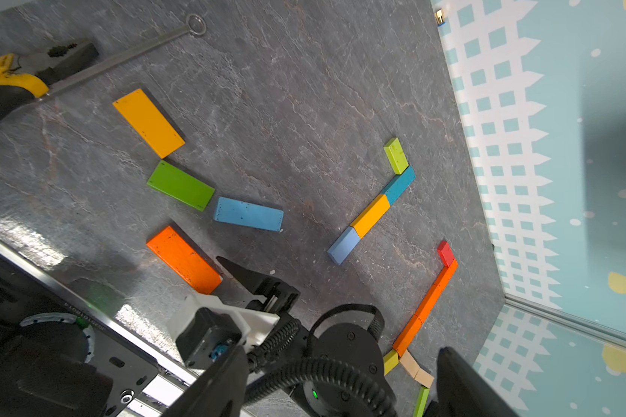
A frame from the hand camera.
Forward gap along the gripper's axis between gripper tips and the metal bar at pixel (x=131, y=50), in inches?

Approximately 9.3 in.

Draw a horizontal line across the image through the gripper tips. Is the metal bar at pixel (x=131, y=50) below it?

No.

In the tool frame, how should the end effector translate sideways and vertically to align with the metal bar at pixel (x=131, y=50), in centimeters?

Left 21.1 cm; up 11.5 cm.

